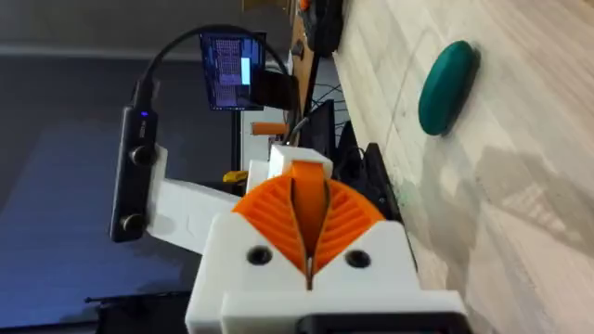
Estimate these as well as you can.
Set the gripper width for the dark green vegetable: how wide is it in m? 0.041 m
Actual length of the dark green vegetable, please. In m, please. 0.087 m
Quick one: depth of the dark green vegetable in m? 0.297 m
